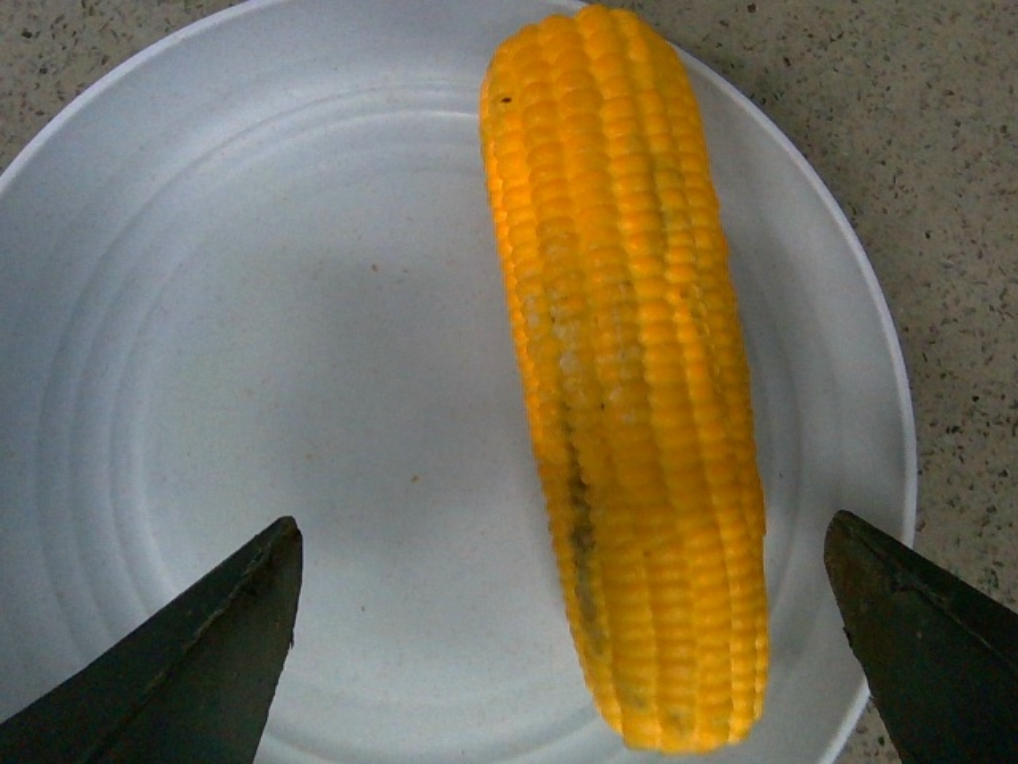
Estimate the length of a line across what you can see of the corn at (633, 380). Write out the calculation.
Physical size ≈ 4.5 cm
Endpoints: (525, 400), (745, 361)
Apparent size = √((745 − 525)² + (400 − 361)²) = 223 px
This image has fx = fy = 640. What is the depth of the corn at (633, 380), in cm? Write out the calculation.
Distance = focal length × physical size / apparent size = 640 × 4.5 / 223 = 12.9 cm
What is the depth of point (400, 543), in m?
0.16
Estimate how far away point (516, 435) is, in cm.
16.2
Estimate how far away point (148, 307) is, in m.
0.16
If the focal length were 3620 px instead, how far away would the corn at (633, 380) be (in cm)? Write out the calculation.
Distance = focal length × physical size / apparent size = 3620 × 4.5 / 223 = 73.0 cm
